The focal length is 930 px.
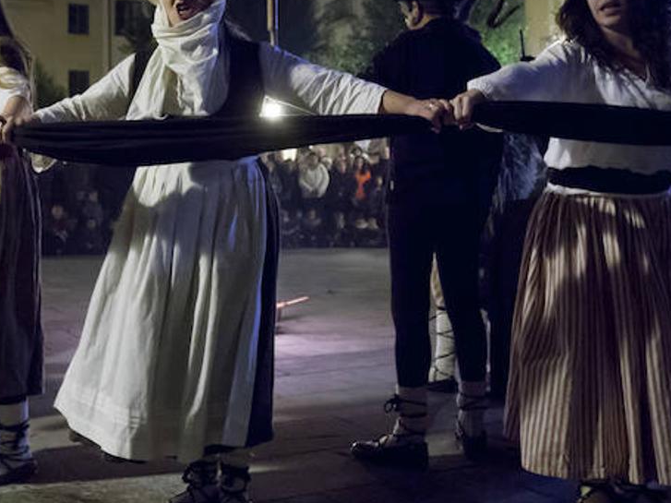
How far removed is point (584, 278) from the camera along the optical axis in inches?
123

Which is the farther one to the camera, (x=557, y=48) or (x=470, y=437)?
(x=470, y=437)

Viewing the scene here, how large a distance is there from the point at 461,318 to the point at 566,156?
37.9 inches

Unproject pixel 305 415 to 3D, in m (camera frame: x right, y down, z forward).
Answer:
(-0.15, 0.79, 4.57)

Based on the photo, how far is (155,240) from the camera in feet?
9.82

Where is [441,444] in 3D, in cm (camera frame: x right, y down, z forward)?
(45, 83, 415)

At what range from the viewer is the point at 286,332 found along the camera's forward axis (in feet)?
23.8

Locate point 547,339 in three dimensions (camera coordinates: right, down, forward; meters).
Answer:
(0.69, 0.28, 3.19)

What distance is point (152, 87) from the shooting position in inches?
125

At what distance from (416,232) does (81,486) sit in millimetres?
1637

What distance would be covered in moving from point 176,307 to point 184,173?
1.48ft

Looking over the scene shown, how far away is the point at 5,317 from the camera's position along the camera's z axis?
3.42 meters

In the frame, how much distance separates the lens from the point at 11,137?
314 cm

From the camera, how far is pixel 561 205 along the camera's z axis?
324cm

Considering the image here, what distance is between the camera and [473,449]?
390 centimetres

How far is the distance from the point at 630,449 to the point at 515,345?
1.55 feet

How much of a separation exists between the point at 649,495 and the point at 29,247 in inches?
92.4

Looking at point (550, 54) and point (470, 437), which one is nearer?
point (550, 54)

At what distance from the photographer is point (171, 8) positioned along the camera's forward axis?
9.86 feet

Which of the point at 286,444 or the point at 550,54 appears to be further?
the point at 286,444

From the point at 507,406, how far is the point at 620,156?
0.94m
